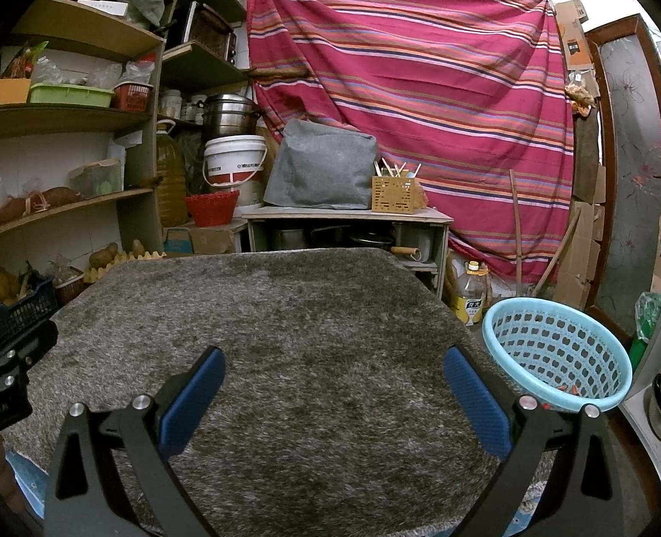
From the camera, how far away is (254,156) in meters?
1.11

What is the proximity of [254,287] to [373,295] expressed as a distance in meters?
0.21

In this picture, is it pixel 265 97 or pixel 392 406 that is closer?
pixel 392 406

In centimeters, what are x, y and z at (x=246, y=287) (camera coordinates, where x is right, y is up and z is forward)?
(-15.0, -3.4, 46.4)

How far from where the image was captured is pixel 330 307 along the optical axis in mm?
388

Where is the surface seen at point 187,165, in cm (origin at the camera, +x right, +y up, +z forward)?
(-71.4, 51.3, 113.1)

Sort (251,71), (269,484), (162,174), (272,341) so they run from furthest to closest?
(251,71), (162,174), (272,341), (269,484)

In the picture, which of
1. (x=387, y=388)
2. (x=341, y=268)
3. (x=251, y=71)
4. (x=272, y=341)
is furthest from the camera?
(x=251, y=71)

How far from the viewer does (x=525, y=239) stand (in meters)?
1.24

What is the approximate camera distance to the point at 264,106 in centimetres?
120.2

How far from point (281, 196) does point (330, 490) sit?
113.6cm

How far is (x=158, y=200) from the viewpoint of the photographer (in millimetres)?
892

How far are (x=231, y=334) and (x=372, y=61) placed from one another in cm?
135.3

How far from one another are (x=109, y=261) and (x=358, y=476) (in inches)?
43.16

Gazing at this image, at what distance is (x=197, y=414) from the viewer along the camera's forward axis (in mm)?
77

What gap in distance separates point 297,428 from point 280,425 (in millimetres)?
15

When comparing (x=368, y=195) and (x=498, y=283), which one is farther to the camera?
(x=498, y=283)

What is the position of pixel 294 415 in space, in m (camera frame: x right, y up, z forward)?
(-0.031, -0.123, 0.200)

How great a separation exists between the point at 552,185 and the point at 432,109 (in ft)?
2.78

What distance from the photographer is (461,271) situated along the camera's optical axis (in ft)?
4.26

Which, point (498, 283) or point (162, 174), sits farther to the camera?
point (498, 283)

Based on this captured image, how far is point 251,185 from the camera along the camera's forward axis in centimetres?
114.5

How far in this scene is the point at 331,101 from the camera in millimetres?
1143
